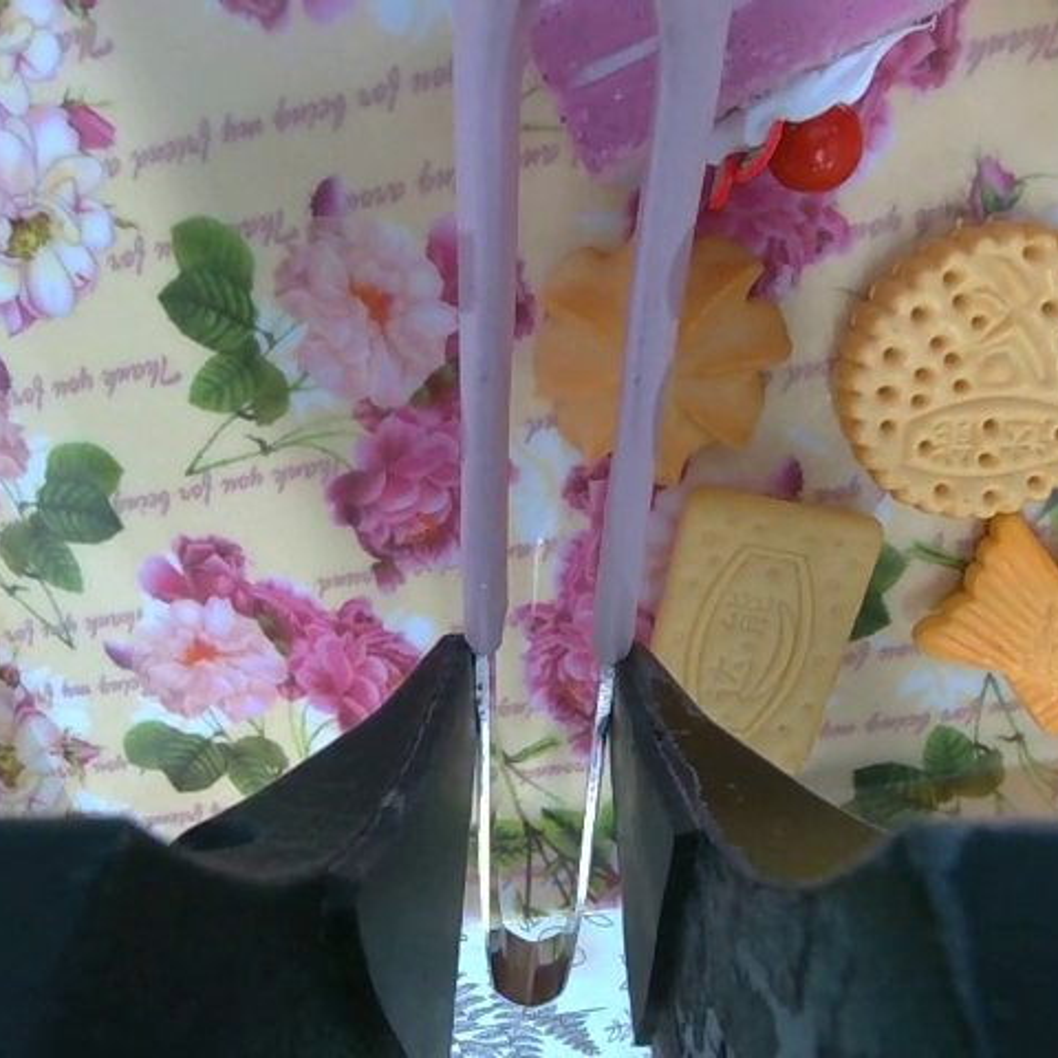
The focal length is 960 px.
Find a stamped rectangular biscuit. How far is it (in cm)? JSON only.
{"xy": [770, 556], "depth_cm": 16.7}
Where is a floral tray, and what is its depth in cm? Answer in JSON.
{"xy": [49, 230], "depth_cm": 16.5}
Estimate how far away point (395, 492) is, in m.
0.18
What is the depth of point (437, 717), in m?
0.10
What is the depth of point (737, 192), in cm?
15.2
